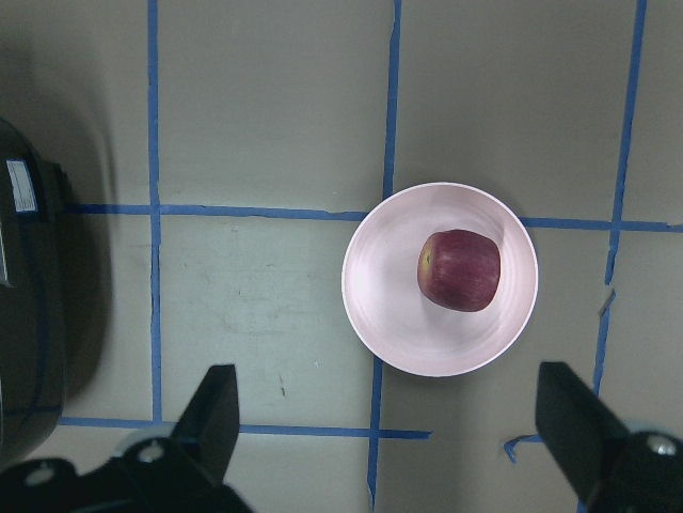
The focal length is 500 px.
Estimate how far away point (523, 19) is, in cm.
48.9
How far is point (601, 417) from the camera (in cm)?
11.2
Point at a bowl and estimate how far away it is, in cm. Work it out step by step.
Position in the image: (421, 337)
Opposite edges: (342, 279), (537, 279)
Size in pixels = 537 − 342 = 195 px
Actual size ≈ 19.5 cm
Distance from the camera = focal length × actual size ÷ size in pixels = 500 × 19.5 ÷ 195 = 50.0 cm
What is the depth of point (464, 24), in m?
0.490
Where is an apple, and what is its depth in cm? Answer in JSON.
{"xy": [459, 264], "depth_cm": 44.0}
